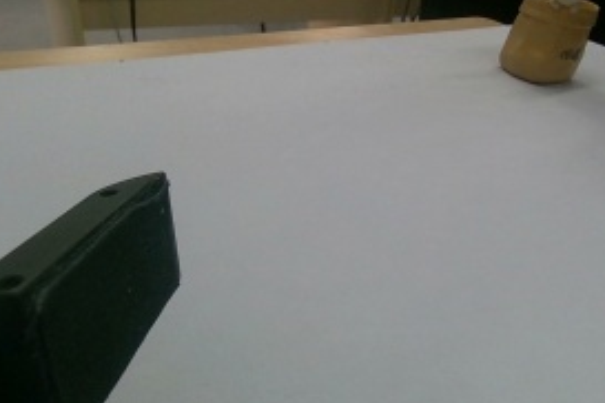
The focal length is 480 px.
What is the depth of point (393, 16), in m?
2.000
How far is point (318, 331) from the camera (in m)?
0.189
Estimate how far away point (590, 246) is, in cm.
26.2
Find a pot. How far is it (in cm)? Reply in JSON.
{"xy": [546, 38], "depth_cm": 45.9}
